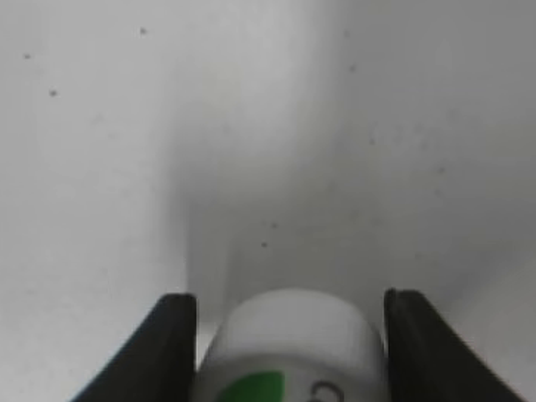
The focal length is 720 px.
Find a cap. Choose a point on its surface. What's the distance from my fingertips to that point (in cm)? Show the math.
Where the fingertips would meet: pixel (293, 352), depth ≈ 12.1 cm
Cap: pixel (291, 392), depth ≈ 10.3 cm
Ahead = object depth − fingertip depth = 10.3 − 12.1 = -1.8 cm
Right of the fingertips ≈ 0.0 cm
Down from the fingertips ≈ 0.2 cm
Straight-line distance = √(ahead² + right² + down²) = √((-1.8)² + 0.0² + 0.2²) = 1.8 cm
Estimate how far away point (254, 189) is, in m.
0.121
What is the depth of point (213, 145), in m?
0.120
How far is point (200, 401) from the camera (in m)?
0.106
